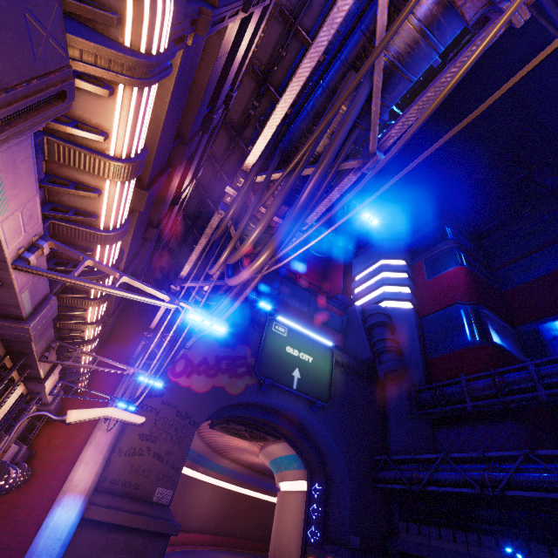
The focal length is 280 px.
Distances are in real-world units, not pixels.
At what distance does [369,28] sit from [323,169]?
2.39m

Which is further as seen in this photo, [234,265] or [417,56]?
[234,265]

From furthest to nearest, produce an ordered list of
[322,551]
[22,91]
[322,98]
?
[322,551] > [322,98] > [22,91]

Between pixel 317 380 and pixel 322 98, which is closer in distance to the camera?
pixel 322 98

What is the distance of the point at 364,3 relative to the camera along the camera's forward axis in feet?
17.3

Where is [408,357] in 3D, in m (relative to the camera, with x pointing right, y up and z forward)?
(14.07, -8.58, 30.33)

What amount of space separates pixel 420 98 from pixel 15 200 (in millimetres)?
6022

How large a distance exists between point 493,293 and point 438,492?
23599 millimetres

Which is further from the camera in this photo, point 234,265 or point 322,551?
point 322,551

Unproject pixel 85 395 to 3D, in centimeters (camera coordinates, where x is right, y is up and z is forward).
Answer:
(-1215, -729, 1747)

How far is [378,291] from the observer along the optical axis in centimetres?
3831

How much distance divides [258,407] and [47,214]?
2247cm

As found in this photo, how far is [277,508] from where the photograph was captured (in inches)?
1231

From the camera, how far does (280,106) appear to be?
16.8 ft

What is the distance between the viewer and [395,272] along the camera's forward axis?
128 feet

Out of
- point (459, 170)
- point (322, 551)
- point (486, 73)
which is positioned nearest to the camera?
point (322, 551)

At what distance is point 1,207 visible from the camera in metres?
3.14

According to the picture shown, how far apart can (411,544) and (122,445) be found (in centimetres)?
2081

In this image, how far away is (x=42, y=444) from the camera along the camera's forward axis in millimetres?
15469

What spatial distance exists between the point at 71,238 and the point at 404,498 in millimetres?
27562

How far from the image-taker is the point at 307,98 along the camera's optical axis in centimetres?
654

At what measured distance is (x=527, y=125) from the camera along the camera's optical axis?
5441cm

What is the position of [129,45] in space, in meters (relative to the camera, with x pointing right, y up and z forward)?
(-1.66, 2.59, 3.10)
